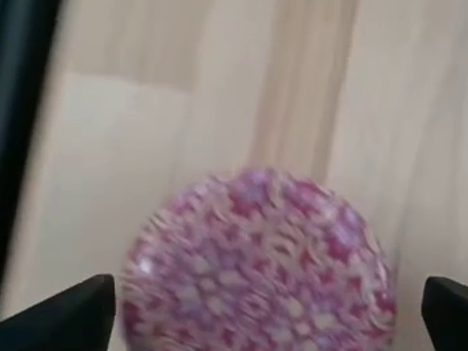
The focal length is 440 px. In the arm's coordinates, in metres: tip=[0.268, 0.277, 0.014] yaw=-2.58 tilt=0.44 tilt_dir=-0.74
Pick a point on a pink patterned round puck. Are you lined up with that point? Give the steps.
Pink patterned round puck: at (257, 297)
Going straight down, the gripper lands at: (275, 294)
Gap right in the picture ≈ -0.003 m
Gap up in the picture ≈ 0.002 m
Picture right, in the arm's axes = (cos(yaw), sin(yaw)) = (cos(-2.58), sin(-2.58)) = (-0.846, -0.533)
Picture up, in the arm's axes = (-sin(yaw), cos(yaw)) = (0.533, -0.846)
Move = gap right × picture right + gap up × picture up = -0.003 × (-0.846, -0.533) + 0.002 × (0.533, -0.846) = (0.004, 0.000) m
Target = tip + move = (0.268, 0.277) + (0.004, 0.000) = (0.272, 0.277) m
Distance to move = √(0.004² + 0.000²) = 0.004 m
Lined up (within 0.02 m)? 0.004 < 0.02, so yes
